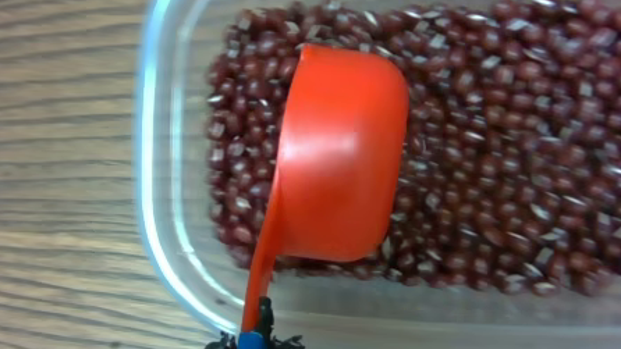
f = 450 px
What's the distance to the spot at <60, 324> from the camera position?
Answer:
Maybe 18.3 centimetres.
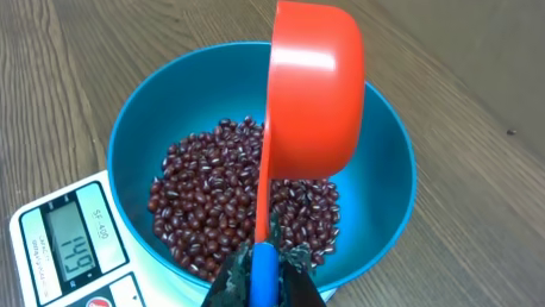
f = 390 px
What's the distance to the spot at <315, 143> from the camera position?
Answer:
Maybe 11.2 centimetres.
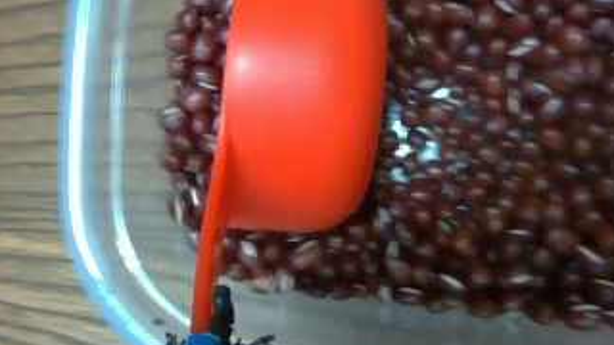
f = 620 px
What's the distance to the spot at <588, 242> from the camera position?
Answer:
Maybe 14.7 centimetres.
